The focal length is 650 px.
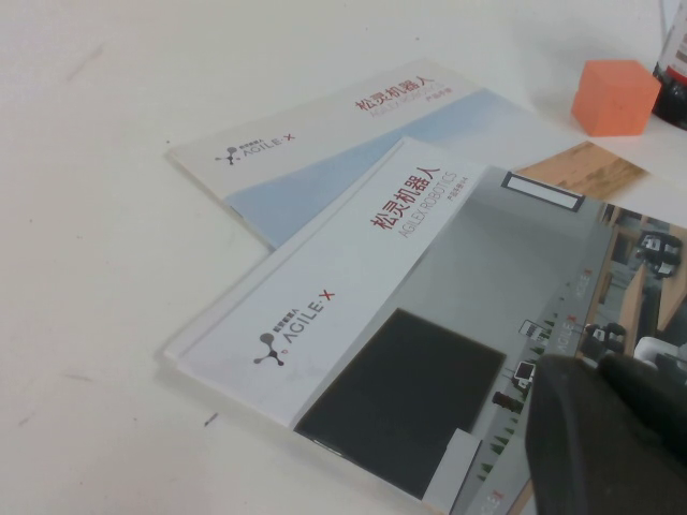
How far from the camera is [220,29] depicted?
504 mm

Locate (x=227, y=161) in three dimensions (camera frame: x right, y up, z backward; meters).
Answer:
(-0.068, 0.059, -0.376)

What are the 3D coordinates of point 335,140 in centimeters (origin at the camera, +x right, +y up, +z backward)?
(-0.7, 7.6, -40.1)

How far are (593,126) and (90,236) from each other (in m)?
0.307

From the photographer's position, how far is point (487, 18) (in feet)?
1.809

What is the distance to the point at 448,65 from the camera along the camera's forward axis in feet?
1.590

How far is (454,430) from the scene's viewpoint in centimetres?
24.7

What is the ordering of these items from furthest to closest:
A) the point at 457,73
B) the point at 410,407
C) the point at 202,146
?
1. the point at 457,73
2. the point at 202,146
3. the point at 410,407

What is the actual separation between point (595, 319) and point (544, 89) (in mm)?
235

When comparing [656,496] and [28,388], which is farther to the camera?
[28,388]

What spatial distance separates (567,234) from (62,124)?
0.987 feet

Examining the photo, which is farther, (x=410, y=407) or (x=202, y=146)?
(x=202, y=146)

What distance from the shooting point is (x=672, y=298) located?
0.295m

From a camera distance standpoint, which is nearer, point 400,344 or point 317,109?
point 400,344

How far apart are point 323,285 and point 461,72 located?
0.821ft

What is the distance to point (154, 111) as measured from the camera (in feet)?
1.363

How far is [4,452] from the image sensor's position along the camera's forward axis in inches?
10.00

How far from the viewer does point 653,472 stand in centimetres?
7.9

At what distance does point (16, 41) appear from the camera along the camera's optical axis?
18.97 inches

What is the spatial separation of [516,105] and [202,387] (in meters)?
0.292

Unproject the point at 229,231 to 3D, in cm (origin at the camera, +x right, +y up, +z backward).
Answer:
(-6.0, 1.7, -33.5)

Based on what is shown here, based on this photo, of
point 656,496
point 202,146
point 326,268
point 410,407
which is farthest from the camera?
point 202,146

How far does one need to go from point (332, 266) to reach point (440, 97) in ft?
0.629
